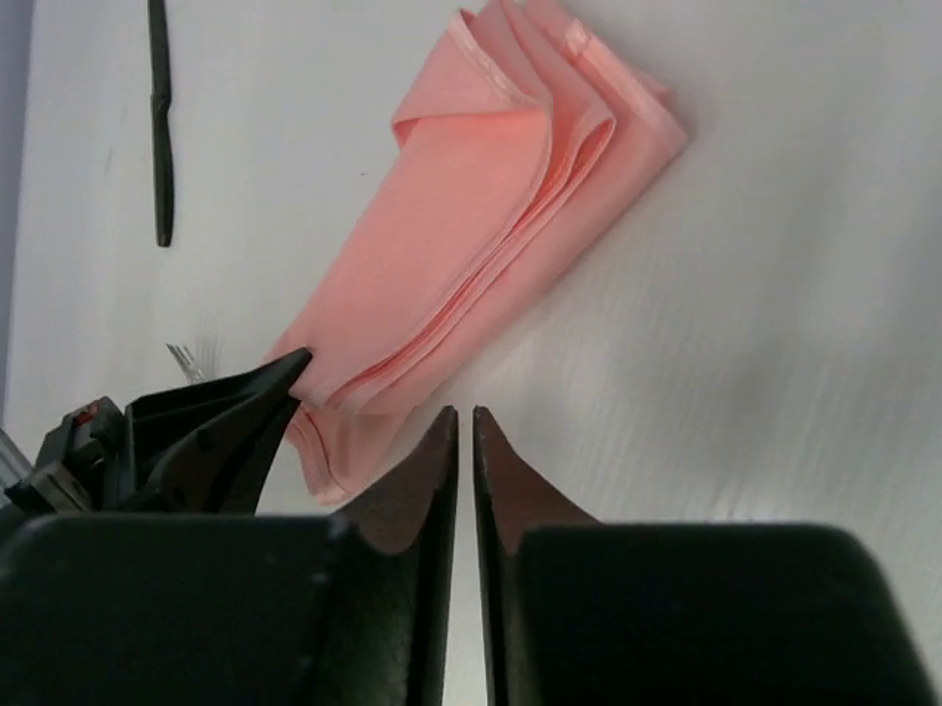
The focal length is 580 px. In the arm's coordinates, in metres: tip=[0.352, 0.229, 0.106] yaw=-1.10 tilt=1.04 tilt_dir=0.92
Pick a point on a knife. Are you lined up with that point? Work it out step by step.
Knife: pixel (159, 116)
Spot straight below the gripper: (602, 402)
Error right in the image ≈ -0.328 m
Error up in the image ≈ 0.186 m
Image right, in the arm's axes = (cos(yaw), sin(yaw)) = (cos(-1.10), sin(-1.10)) = (0.454, -0.891)
Image up, in the arm's axes = (-sin(yaw), cos(yaw)) = (0.891, 0.454)
Move = error right × image right + error up × image up = -0.328 × (0.454, -0.891) + 0.186 × (0.891, 0.454) = (0.017, 0.377) m
Target = tip + move = (0.352, 0.229) + (0.017, 0.377) = (0.369, 0.606) m
Length of the move = √(0.017² + 0.377²) = 0.377 m
Lined up (within 0.02 m)? 0.377 ≥ 0.02, so no
